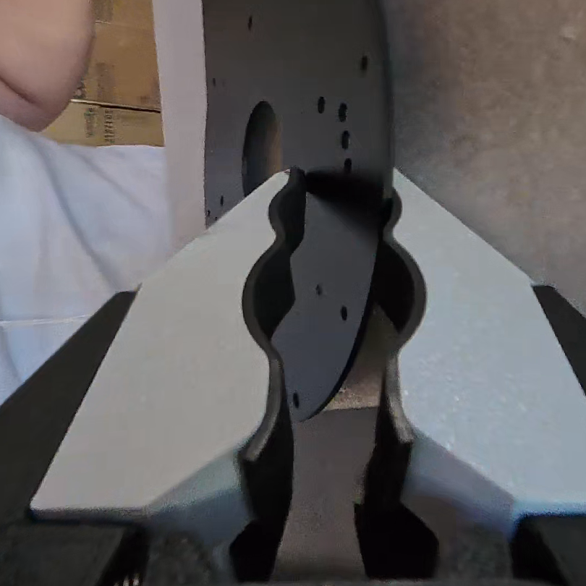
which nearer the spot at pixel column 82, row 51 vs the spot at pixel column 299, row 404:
The spot at pixel column 299, row 404.
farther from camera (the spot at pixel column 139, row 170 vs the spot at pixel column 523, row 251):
The spot at pixel column 139, row 170.
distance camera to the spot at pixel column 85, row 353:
88 mm.
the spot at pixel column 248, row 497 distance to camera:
77 mm.
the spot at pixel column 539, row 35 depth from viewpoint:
104 mm.
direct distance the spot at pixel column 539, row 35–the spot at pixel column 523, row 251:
42 mm.
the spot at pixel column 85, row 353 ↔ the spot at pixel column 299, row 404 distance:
82 mm.
